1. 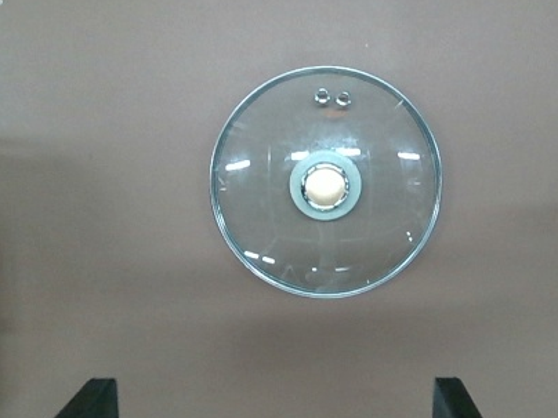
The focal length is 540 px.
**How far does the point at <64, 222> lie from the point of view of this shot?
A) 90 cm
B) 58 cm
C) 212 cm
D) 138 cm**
B) 58 cm

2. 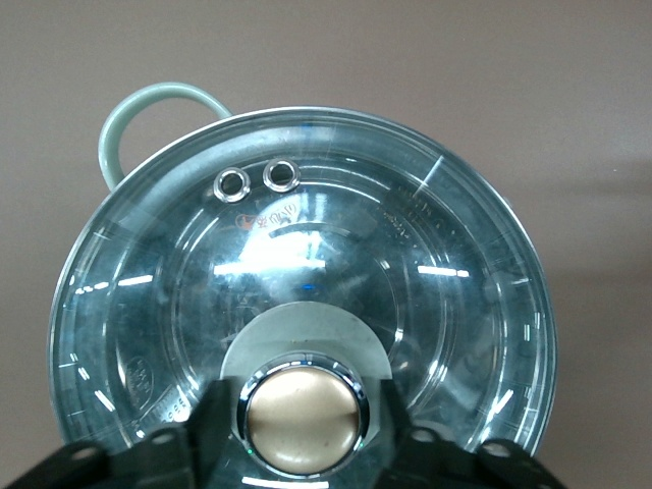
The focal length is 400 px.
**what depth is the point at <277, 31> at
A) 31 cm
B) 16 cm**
A) 31 cm

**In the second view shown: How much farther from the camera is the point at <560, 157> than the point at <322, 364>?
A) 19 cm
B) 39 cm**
A) 19 cm

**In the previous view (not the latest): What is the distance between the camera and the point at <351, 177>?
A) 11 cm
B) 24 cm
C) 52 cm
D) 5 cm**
C) 52 cm

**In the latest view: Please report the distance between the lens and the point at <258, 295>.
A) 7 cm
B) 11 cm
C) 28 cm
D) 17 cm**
D) 17 cm

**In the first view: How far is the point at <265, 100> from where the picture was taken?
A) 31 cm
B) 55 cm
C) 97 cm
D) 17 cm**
B) 55 cm

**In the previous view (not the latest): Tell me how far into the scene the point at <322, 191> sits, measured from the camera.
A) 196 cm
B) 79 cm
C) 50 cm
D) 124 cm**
C) 50 cm

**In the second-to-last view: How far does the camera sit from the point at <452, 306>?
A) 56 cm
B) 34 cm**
A) 56 cm

